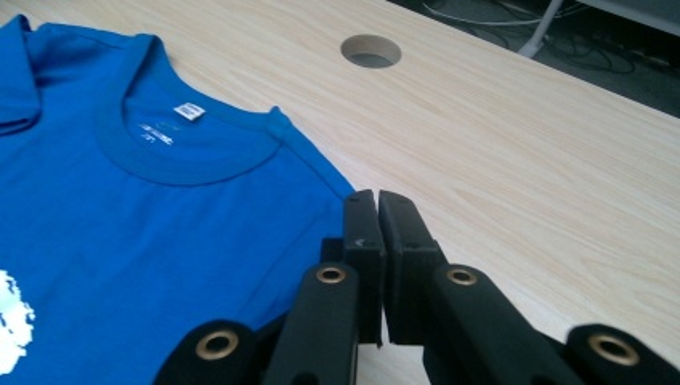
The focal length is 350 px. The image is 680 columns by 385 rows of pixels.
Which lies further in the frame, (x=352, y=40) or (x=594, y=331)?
(x=352, y=40)

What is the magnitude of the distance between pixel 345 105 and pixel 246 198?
0.325 feet

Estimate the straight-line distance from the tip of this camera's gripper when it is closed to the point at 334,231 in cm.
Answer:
6.6

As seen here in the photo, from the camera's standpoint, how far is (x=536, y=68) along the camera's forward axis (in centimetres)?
28.6

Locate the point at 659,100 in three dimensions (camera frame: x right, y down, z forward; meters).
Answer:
(1.392, -0.400, 1.506)

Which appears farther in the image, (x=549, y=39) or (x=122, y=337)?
(x=549, y=39)

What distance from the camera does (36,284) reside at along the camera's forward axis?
151mm

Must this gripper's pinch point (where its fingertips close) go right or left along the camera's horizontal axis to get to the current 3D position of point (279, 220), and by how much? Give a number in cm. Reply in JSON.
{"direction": "left", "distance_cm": 3.9}

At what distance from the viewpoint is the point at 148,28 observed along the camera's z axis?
0.281 meters

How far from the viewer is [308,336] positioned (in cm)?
5.3

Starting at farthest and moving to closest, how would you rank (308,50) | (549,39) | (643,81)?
(549,39)
(643,81)
(308,50)

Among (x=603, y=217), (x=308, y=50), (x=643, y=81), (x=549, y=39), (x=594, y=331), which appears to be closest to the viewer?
(x=594, y=331)

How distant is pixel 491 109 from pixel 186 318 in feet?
0.755

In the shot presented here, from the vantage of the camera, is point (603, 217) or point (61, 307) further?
point (603, 217)

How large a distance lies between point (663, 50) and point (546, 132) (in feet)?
6.979

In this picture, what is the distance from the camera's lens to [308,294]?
0.063m

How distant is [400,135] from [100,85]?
201 mm

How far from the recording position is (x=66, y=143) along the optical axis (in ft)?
0.654

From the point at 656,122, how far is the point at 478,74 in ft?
0.428

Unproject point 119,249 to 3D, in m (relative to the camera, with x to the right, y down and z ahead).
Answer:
(-0.104, 0.027, 0.164)

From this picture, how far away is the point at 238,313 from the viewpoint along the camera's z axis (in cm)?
15.1

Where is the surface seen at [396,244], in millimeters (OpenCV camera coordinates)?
(13, 12, 78)

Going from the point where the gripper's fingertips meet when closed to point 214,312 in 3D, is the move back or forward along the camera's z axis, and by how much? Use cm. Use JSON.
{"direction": "forward", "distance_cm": 3.8}

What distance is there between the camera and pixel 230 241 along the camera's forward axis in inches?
6.73

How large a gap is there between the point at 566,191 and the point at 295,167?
0.529 ft

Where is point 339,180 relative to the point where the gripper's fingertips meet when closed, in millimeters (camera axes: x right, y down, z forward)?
(-9, -13, 81)

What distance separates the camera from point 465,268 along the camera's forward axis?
0.235 feet
